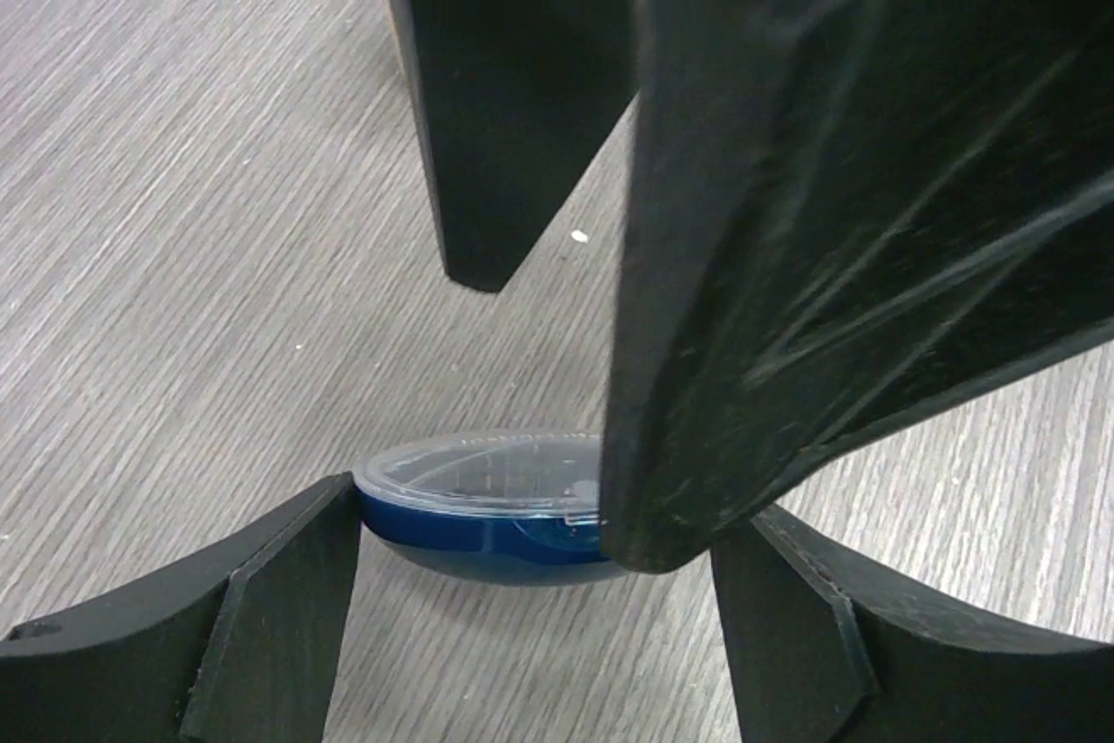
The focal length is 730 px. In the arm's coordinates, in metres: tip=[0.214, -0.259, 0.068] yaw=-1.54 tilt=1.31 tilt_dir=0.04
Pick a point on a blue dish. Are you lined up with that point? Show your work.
Blue dish: at (507, 540)
Where the gripper would land if lowered vertically: (541, 562)
Offset right in the image ≈ -0.002 m
Offset up in the image ≈ -0.015 m (as if seen from straight overhead; perspective puts the point's pixel above the landing spot)
Image right, in the arm's axes = (cos(yaw), sin(yaw)) = (cos(-1.54), sin(-1.54)) = (0.031, -1.000)
Image up, in the arm's axes = (-sin(yaw), cos(yaw)) = (1.000, 0.031)
Move = offset right · image right + offset up · image up = -0.002 · (0.031, -1.000) + (-0.015) · (1.000, 0.031) = (-0.015, 0.002) m
New position = tip + move = (0.214, -0.259) + (-0.015, 0.002) = (0.199, -0.257) m
Distance to move = √((-0.015)² + 0.002²) = 0.015 m
Lined up (within 0.02 m)? 0.015 < 0.02, so yes
